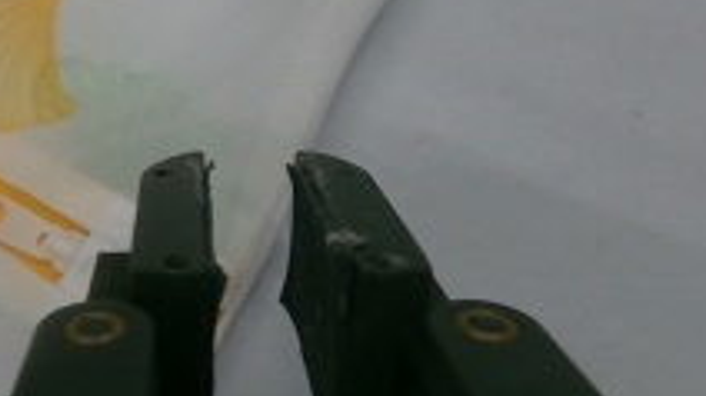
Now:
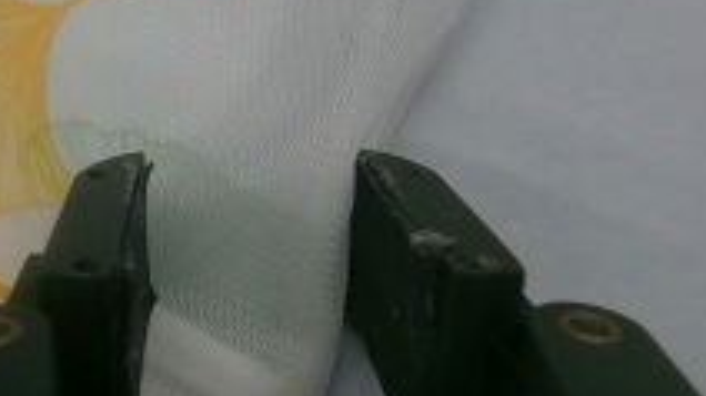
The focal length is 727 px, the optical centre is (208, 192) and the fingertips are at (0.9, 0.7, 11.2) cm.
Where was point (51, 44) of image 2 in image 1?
out of view
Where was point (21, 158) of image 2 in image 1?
[33, 87]
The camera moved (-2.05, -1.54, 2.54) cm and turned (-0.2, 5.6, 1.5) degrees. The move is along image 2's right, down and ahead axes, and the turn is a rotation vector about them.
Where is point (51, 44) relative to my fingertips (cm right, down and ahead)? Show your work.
Match in image 1: out of view, so can't triangulate
Depth: about 12.8 cm
Right of the camera = (x - centre x) * depth / focal length = (51 - 208) * 12.8 / 727 = -2.8 cm
Down from the camera = (y - centre y) * depth / focal length = (44 - 192) * 12.8 / 727 = -2.6 cm
From the fingertips = (right, down, depth) - fingertips = (-2.8, -2.6, 12.8) - (0.9, 0.7, 11.2) = (-3.7, -3.3, 1.6) cm
Would closing now pinch that exact spot? no
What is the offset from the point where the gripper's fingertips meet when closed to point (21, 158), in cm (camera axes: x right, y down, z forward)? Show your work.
Match in image 1: (33, 87)
Lens distortion: small
Without the rotation = (33, 87) rotated by (0.2, -5.6, -1.5) degrees = (-47, 87)
Disparity in y = 87 - 158 = -71 px
Pixels from centre = 87 - 192 = -105 px
Depth = (focal length * move down - pixels from centre * move ahead) / disparity = (727 * (-1.54) - (-105) * 2.54) / (-71) = (-1119.58 - (-266.7)) / (-71) = -852.88 / (-71) = 12.0 cm
Right of the camera = (x - centre x) * depth / focal length = (21 - 208) * 12.0 / 727 = -3.1 cm
Down from the camera = (y - centre y) * depth / focal length = (158 - 192) * 12.0 / 727 = -0.6 cm
From the fingertips = (right, down, depth) - fingertips = (-3.1, -0.6, 12.0) - (0.9, 0.7, 11.2) = (-4.0, -1.3, 0.8) cm
Would closing now pinch that exact spot? maybe
